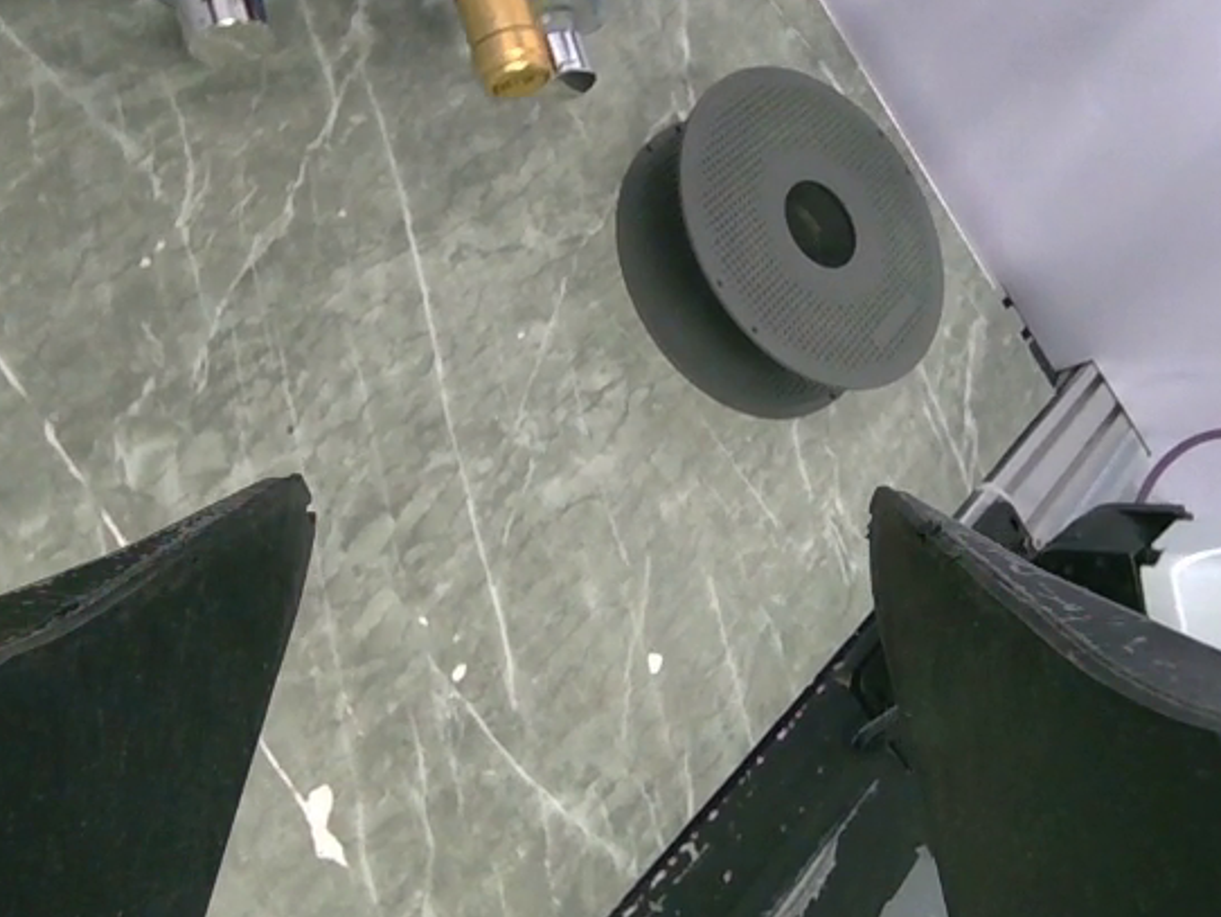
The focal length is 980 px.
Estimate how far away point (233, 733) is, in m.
0.121
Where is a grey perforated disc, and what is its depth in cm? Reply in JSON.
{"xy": [816, 260], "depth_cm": 57.0}
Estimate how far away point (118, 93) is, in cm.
43.2
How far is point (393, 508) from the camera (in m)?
0.447
